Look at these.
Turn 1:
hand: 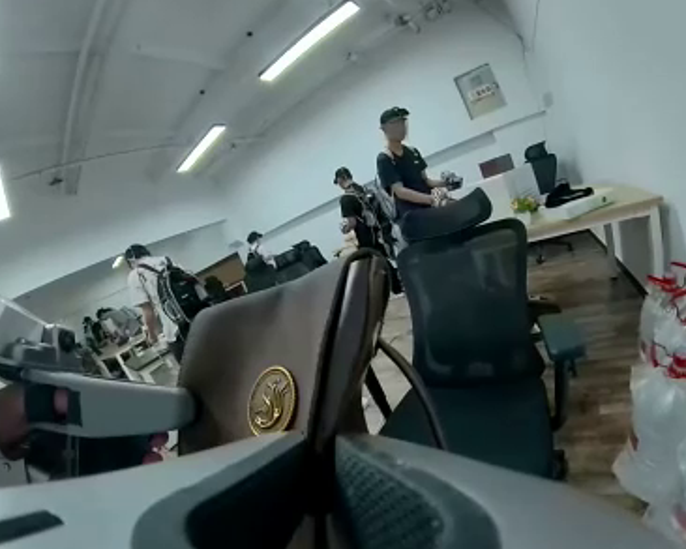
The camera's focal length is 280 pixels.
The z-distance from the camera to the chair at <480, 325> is 0.95 m.
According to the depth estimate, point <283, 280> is 3.10 m from the camera.
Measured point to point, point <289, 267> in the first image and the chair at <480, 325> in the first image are 2.51 m apart.
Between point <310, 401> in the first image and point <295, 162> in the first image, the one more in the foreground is point <310, 401> in the first image.
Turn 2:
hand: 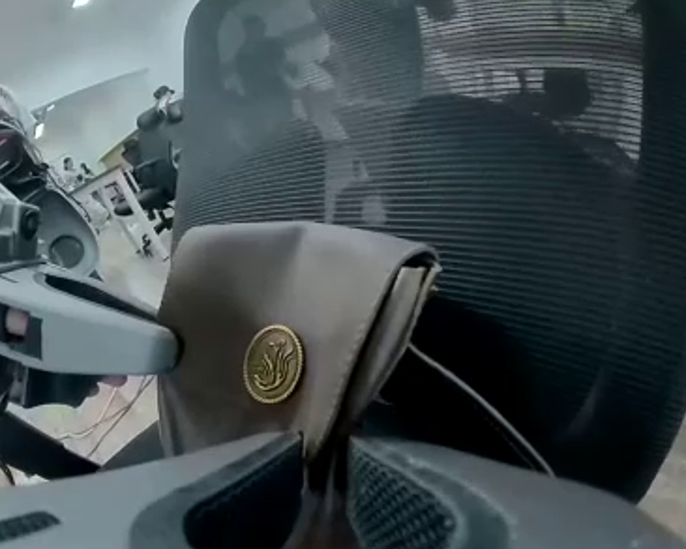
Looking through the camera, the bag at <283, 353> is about 0.11 m away.
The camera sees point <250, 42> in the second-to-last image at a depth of 2.62 m.
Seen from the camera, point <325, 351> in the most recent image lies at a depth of 0.10 m.
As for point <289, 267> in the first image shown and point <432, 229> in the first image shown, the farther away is point <289, 267> in the first image shown.
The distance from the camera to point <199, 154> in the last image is 0.27 m.
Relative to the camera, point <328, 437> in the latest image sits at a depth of 0.09 m.
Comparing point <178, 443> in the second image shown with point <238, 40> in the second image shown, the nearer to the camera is point <178, 443> in the second image shown.
